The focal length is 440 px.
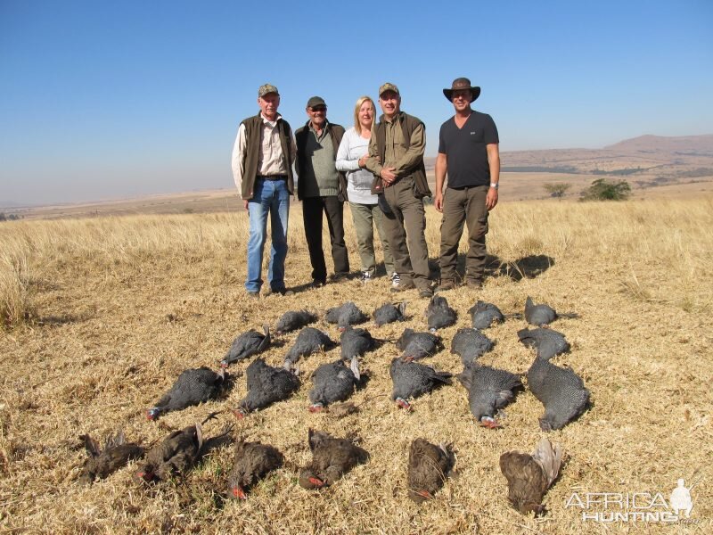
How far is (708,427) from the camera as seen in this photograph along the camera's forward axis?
106 inches

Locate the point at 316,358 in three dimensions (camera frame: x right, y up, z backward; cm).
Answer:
(-38, -89, -427)

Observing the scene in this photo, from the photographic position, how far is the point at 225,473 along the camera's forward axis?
266cm

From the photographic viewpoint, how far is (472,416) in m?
3.10

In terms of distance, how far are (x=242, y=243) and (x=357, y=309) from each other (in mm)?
5701

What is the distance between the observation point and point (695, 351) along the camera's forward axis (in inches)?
144

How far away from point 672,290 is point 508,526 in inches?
177

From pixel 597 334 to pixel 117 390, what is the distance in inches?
173

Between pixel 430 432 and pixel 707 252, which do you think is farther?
pixel 707 252

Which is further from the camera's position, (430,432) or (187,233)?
(187,233)

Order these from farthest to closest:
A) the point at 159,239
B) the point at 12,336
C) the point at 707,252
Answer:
the point at 159,239 > the point at 707,252 > the point at 12,336

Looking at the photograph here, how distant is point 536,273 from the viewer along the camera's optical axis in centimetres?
678

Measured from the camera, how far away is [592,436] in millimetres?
2760

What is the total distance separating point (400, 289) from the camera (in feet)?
20.4

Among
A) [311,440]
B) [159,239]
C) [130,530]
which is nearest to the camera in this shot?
[130,530]

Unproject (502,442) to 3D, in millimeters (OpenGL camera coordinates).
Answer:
(922, -1108, -2785)

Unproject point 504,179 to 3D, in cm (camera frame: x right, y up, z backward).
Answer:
(2529, 1505, -7550)

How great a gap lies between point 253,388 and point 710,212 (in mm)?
11686

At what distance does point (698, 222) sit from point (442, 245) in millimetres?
6981

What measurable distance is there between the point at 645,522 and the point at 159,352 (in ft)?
13.8

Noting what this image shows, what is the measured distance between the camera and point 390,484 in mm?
2482

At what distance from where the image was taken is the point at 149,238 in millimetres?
10055

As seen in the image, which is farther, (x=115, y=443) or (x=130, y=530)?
(x=115, y=443)
